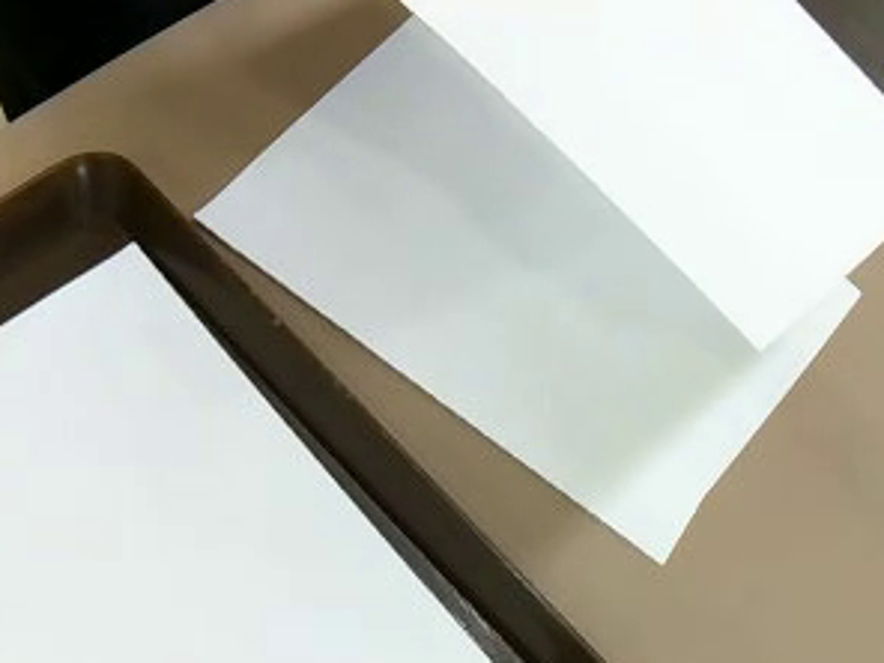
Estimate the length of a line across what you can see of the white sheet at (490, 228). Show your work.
Physical size ~ 30.0 cm
Edges: (320, 103), (758, 426)
Size in the image = sqrt((758 - 320)**2 + (426 - 103)**2) = 544 px
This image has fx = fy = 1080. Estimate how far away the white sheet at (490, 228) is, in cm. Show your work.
Distance from the camera = focal length * physical size / size in the image = 1080 * 30.0 / 544 = 59.6 cm
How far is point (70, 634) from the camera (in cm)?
44.7
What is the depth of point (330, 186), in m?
0.567
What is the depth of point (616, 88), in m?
0.450
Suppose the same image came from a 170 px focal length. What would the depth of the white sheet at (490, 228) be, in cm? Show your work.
Distance from the camera = focal length * physical size / size in the image = 170 * 30.0 / 544 = 9.4 cm
